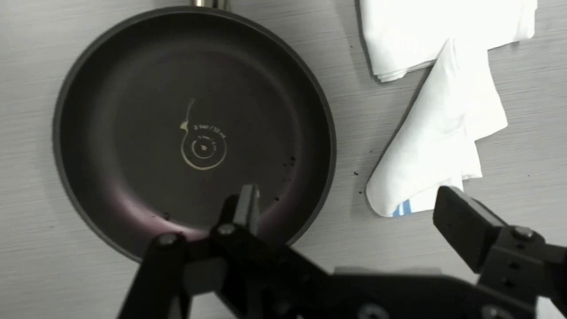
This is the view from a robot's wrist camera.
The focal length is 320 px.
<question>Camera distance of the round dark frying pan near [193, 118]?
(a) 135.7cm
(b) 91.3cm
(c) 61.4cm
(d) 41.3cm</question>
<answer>d</answer>
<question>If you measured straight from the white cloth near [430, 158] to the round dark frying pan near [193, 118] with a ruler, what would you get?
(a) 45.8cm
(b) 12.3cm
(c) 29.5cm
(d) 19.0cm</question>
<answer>c</answer>
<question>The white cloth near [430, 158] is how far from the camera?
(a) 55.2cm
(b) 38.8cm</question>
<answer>b</answer>
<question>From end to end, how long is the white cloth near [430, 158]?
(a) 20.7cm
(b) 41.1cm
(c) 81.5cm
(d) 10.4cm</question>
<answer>a</answer>
